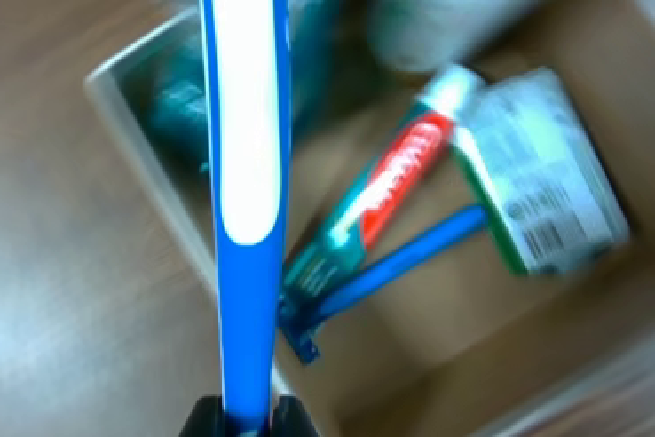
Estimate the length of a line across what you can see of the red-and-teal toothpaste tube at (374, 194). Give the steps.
Physical span ≈ 15.2 cm
Edges: (286, 337), (454, 65)
Apparent span = √((454 - 286)² + (337 - 65)²) = 320 px
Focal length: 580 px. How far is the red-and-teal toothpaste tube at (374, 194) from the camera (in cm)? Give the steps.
Distance = focal length · physical span / apparent span = 580 · 15.2 / 320 = 27.6 cm
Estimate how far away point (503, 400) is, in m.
0.212
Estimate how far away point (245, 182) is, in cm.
6.7
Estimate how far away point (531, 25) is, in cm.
27.5
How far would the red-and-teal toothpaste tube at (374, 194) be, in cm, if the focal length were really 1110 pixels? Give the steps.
Distance = focal length · physical span / apparent span = 1110 · 15.2 / 320 = 52.7 cm
